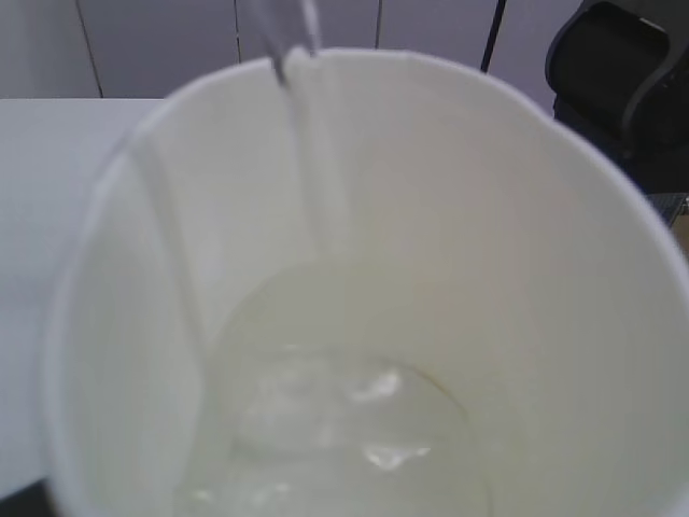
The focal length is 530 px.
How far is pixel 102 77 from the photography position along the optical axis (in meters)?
1.570

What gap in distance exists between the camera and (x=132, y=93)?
164.3 centimetres

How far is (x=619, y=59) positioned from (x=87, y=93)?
58.92 inches

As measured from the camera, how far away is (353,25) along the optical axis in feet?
5.532

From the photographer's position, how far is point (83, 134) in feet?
1.872

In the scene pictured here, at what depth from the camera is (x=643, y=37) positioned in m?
0.294

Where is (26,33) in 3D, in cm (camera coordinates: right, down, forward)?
(-70.1, -45.6, 117.6)

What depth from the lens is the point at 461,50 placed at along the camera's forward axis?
176.4 centimetres

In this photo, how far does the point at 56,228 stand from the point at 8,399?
16.7 centimetres

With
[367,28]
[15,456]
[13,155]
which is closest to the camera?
[15,456]

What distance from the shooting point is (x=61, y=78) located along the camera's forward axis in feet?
4.360

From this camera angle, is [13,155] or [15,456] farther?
[13,155]

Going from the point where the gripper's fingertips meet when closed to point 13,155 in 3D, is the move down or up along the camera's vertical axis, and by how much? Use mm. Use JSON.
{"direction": "up", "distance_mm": 116}

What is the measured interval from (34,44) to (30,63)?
55mm

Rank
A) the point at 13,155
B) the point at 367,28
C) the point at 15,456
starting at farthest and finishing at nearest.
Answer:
the point at 367,28 > the point at 13,155 > the point at 15,456

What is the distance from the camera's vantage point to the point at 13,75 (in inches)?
43.70

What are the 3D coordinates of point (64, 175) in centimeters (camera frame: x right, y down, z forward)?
(-26.8, -6.3, 51.1)

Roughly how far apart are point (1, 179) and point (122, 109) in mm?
164

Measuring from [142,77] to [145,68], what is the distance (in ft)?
0.095

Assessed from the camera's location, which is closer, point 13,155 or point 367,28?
point 13,155

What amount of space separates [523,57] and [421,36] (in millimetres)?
339

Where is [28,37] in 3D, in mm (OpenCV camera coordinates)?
(-701, -453, 1185)

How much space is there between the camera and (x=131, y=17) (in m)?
1.516

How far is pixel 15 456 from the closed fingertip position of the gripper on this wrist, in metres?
0.278

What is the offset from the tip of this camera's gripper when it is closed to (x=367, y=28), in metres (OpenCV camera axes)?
(0.071, -0.711, 1.581)
